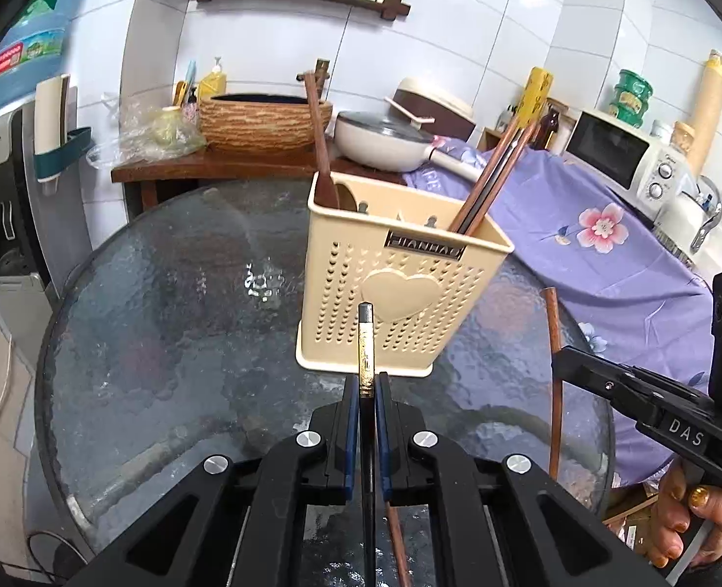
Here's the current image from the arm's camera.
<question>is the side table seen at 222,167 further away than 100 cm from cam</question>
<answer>Nope.</answer>
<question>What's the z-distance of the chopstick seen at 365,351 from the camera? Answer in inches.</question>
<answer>4.7 in.</answer>
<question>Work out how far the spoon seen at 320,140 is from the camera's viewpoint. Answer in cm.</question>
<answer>19.9 cm.</answer>
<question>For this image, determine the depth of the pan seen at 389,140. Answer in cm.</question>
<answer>68.2 cm.</answer>
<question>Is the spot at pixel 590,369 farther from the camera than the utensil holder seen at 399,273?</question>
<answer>Nope.</answer>
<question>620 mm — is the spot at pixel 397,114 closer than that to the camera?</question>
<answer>Nope.</answer>
